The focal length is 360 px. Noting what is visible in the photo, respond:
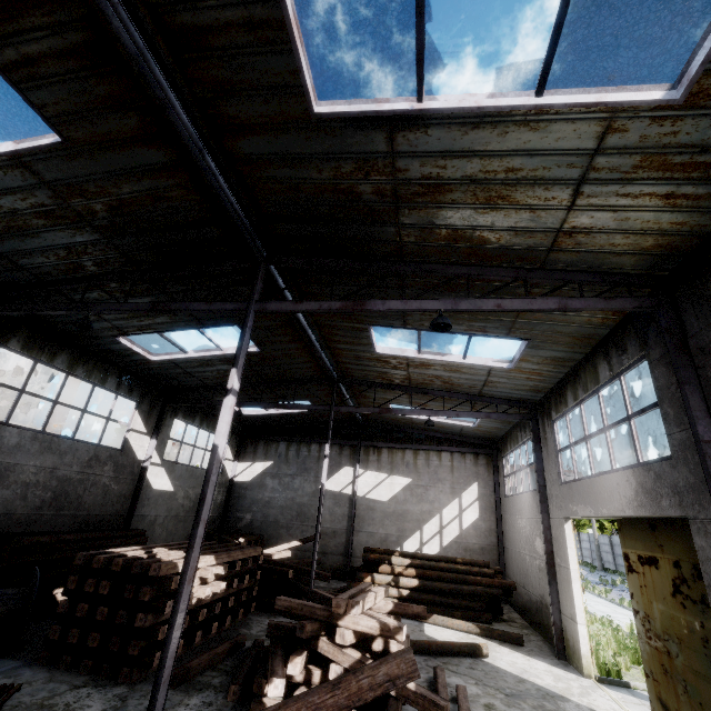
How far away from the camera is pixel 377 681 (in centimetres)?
310

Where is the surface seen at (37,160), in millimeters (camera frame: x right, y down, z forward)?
(-5438, -3331, 6074)

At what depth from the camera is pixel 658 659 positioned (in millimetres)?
6852

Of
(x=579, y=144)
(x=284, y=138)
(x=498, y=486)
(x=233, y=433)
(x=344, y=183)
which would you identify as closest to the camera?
(x=579, y=144)

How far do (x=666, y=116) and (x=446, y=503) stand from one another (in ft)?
63.2

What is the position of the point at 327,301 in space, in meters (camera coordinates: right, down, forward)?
(-0.59, -1.13, 7.45)

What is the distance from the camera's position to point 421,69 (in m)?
4.32

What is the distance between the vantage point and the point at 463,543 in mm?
18953

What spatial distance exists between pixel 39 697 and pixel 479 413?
1339 centimetres

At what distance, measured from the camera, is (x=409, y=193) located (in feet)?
19.5

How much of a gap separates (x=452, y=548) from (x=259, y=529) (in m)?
11.0

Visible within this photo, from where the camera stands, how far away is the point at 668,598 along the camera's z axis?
6.61 meters

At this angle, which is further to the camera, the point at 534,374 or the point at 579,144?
the point at 534,374

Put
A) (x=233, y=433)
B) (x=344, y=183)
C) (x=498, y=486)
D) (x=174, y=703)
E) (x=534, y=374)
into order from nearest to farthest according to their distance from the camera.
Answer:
1. (x=344, y=183)
2. (x=174, y=703)
3. (x=534, y=374)
4. (x=498, y=486)
5. (x=233, y=433)

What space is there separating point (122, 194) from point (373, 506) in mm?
18809

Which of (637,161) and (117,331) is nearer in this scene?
(637,161)

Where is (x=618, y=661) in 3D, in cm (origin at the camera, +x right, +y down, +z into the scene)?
(756, 880, 1023)

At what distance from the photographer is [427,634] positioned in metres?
11.6

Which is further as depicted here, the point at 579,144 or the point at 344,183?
the point at 344,183

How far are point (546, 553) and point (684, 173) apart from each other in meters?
11.4

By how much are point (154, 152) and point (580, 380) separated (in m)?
11.2

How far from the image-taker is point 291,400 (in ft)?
60.6

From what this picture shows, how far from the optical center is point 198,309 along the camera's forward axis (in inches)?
312
